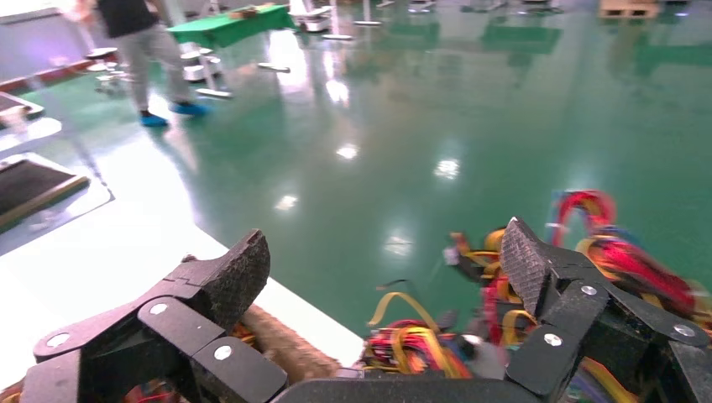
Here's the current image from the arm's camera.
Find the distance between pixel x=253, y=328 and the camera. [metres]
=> 0.408 m from the camera.
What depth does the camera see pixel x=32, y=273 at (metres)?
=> It's about 0.875 m away.
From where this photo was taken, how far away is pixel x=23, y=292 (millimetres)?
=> It's 826 mm away.
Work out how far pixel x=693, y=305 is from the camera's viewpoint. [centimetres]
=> The depth is 20.5 cm.
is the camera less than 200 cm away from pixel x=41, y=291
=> yes
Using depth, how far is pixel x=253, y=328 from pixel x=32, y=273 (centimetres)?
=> Looks like 81.7 cm.
